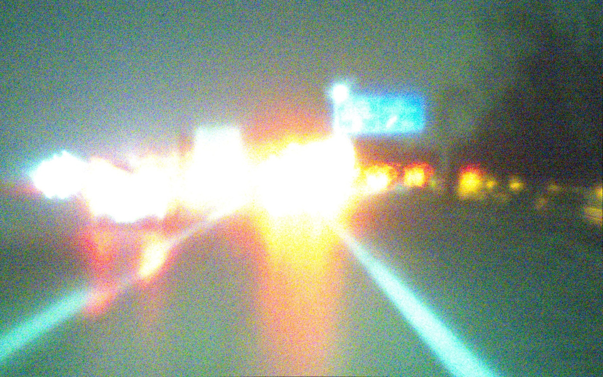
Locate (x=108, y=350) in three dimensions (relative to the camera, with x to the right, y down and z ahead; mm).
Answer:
(-1614, 1394, 9090)

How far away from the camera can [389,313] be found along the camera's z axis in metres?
11.5

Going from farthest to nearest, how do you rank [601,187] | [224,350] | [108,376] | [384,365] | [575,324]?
[601,187] > [575,324] > [224,350] > [384,365] > [108,376]

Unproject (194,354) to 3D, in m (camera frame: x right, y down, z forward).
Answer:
(-0.88, 1.41, 9.01)

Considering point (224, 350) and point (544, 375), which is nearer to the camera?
point (544, 375)

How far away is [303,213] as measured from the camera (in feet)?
117

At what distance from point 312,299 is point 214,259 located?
18.5 feet

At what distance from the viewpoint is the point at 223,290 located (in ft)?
45.9

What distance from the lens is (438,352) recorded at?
30.9 feet

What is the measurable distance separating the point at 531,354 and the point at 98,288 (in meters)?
6.55

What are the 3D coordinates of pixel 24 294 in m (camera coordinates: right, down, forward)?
(-3.23, 1.28, 12.67)

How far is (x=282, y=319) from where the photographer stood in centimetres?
1124

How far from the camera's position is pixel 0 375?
808 centimetres

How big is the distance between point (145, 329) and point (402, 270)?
21.4 ft

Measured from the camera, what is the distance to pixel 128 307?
39.2 ft

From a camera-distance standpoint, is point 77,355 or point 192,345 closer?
point 77,355

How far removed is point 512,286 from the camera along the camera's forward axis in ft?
47.6

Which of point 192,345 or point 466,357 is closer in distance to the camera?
point 466,357

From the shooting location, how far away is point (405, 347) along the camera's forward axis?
9384mm

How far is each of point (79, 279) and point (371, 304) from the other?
14.5 ft

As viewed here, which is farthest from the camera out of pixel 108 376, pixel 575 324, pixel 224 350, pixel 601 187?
pixel 601 187

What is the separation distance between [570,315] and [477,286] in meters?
3.05

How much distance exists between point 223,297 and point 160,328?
2288 mm
